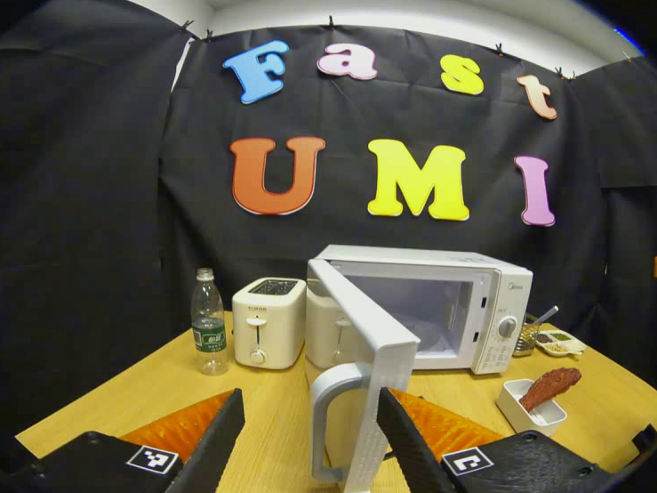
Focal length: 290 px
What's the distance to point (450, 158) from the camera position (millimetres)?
836 mm
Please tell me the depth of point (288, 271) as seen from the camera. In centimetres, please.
84.8 cm
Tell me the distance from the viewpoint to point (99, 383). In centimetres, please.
53.1 cm
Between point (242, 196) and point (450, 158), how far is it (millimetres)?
681 mm
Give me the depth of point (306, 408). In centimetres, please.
35.5 cm
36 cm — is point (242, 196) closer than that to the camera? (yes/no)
no
